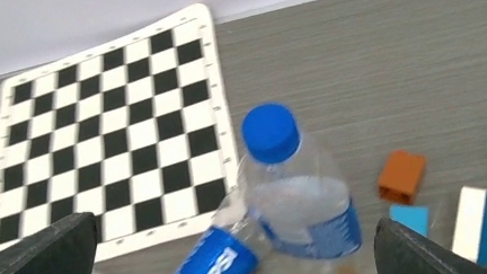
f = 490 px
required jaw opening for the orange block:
0.034 meters
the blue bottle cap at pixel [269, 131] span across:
0.030 meters
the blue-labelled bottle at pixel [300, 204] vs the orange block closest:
the blue-labelled bottle
